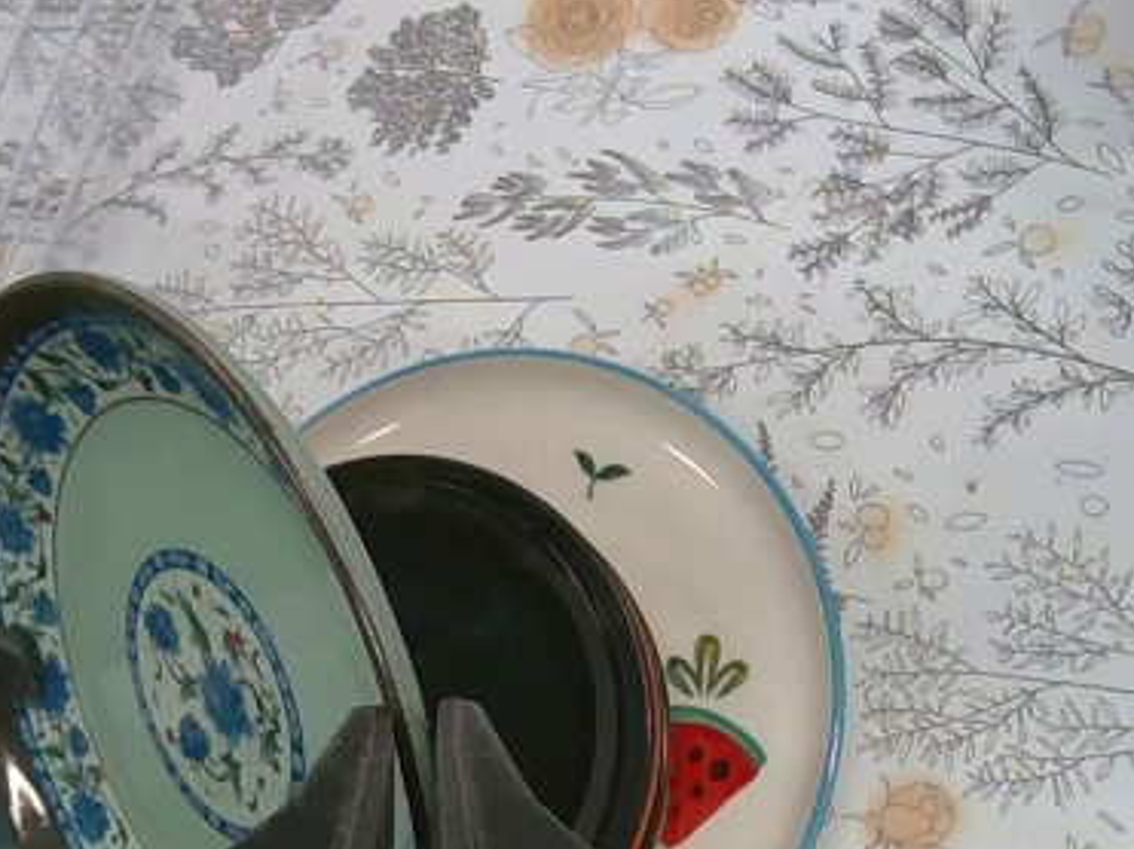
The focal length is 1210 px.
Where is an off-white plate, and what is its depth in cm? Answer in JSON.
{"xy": [701, 529], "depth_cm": 33.6}
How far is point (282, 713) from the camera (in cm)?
20.3
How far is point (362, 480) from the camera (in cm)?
33.5
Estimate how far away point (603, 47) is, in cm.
41.3
